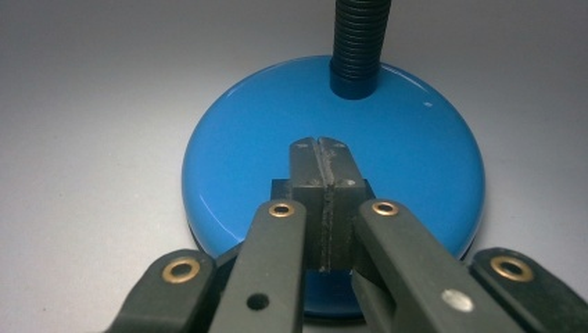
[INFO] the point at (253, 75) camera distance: 166 millimetres
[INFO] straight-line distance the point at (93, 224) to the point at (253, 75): 110 millimetres
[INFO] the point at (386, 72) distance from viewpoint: 162 millimetres
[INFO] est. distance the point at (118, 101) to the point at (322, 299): 177 millimetres
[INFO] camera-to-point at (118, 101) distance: 193 millimetres
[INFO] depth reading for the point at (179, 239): 138 millimetres
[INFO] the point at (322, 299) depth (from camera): 95 millimetres
